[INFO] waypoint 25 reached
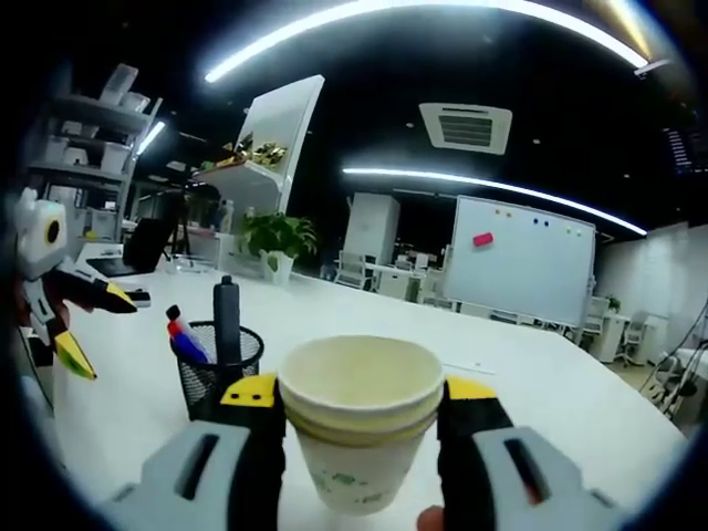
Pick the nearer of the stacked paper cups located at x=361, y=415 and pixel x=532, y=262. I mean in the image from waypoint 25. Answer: stacked paper cups located at x=361, y=415
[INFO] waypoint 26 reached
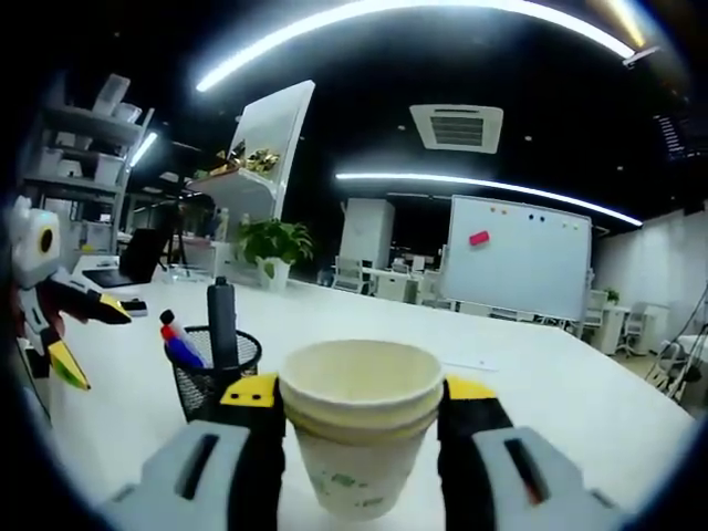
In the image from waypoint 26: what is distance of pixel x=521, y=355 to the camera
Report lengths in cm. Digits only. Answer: 46.8
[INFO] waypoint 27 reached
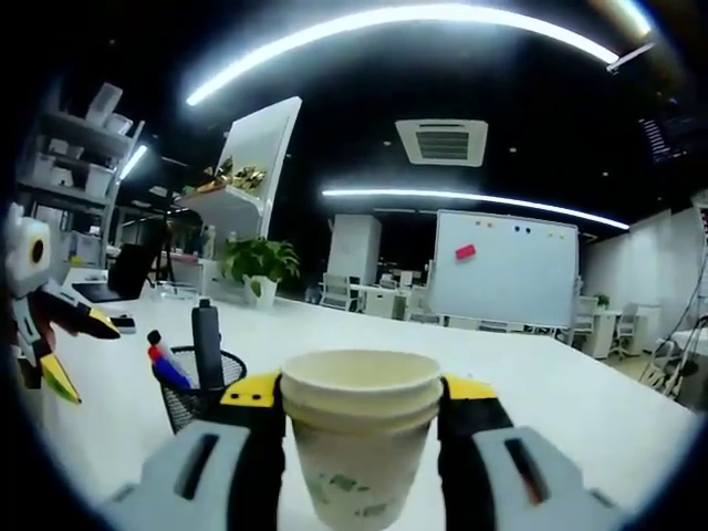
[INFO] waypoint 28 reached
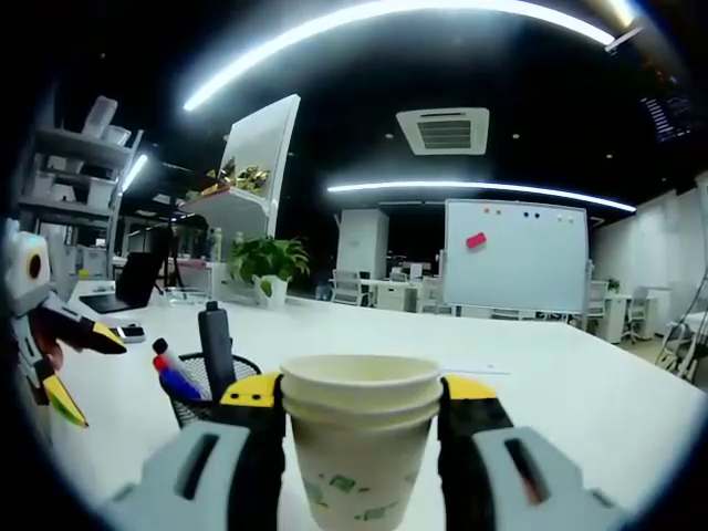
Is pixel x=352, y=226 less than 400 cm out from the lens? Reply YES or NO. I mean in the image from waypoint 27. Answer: NO.
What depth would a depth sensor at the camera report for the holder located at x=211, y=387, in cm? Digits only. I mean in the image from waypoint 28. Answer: 12.3
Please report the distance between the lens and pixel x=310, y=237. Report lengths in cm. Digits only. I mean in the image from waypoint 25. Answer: 106.8
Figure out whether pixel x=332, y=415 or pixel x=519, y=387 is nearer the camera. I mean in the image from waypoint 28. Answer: pixel x=332, y=415
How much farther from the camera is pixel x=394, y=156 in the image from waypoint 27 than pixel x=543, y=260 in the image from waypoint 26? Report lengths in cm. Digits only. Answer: 207.9
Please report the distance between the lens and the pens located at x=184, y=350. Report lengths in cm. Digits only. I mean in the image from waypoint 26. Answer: 12.0
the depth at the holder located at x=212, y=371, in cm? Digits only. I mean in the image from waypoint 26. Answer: 12.3
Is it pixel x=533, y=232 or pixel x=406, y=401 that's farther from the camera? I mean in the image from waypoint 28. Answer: pixel x=533, y=232
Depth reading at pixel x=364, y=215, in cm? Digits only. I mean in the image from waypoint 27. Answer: 572.2
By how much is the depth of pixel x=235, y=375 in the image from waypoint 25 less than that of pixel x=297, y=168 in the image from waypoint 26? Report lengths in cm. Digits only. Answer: 415.2
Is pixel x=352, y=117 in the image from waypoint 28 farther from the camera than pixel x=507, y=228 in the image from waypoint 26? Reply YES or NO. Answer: YES.
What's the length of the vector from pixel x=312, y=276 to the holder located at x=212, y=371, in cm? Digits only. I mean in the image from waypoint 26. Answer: 545.3
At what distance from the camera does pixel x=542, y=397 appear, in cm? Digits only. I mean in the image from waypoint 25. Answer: 27.9
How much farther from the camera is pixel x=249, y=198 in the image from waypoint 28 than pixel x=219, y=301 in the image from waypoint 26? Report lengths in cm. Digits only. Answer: 93.6
